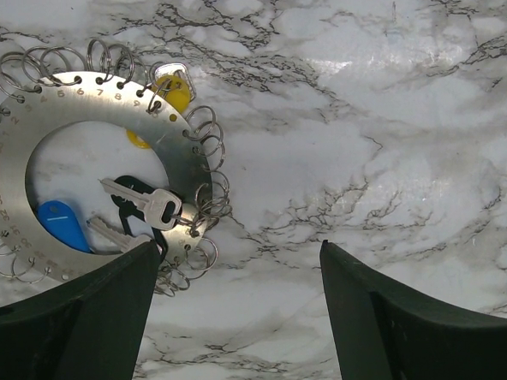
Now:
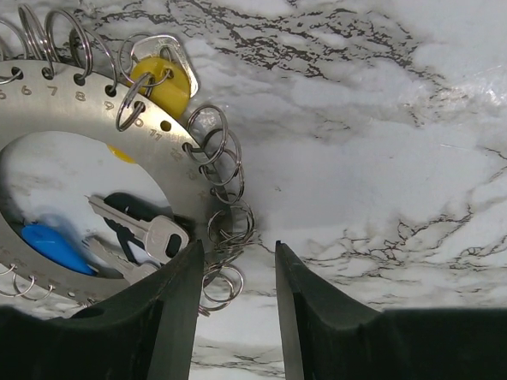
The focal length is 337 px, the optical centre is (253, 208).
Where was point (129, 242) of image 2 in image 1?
[129, 217]
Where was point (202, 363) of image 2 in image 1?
[174, 361]
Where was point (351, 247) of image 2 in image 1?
[295, 215]
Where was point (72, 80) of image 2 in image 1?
[115, 85]
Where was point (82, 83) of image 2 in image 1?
[121, 88]
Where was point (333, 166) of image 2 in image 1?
[279, 150]
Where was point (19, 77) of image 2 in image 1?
[78, 82]
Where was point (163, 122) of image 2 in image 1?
[171, 115]
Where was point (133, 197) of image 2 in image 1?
[137, 178]
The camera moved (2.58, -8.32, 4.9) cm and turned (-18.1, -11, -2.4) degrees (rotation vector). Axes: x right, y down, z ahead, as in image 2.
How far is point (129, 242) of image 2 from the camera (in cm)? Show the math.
Same point in image 1: (129, 217)
Lens distortion: small
With the camera's turn undone = (129, 217) rotated by (18.1, 11, 2.4) degrees = (197, 106)
Disparity in y = 106 - 242 = -136 px
Pixels from centre = 106 - 208 = -102 px
Depth = (focal length * move down - pixels from centre * move ahead) / disparity = (337 * (-8.32) - (-102) * 4.9) / (-136) = (-2803.84 - (-499.8)) / (-136) = -2304.04 / (-136) = 16.9 cm
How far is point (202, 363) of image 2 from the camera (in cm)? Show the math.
Same point in image 1: (174, 361)
Lens distortion: small
With the camera's turn undone = (174, 361) rotated by (18.1, 11, 2.4) degrees = (241, 241)
Disparity in y = 241 - 363 = -122 px
Pixels from centre = 241 - 208 = 33 px
Depth = (focal length * move down - pixels from centre * move ahead) / disparity = (337 * (-8.32) - 33 * 4.9) / (-122) = (-2803.84 - 161.7) / (-122) = -2965.54 / (-122) = 24.3 cm
